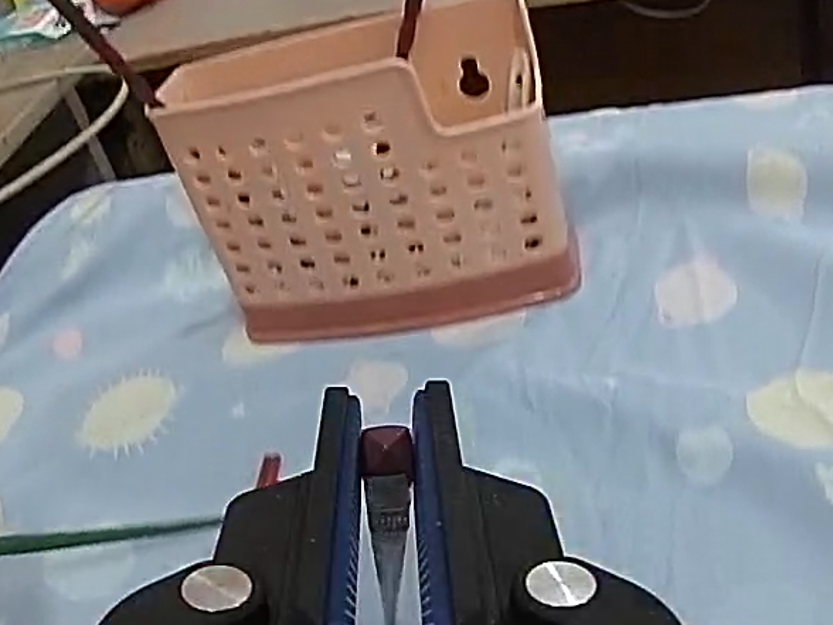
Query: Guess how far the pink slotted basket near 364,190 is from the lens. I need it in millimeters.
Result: ~417 mm
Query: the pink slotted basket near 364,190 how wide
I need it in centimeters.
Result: ~18.0 cm
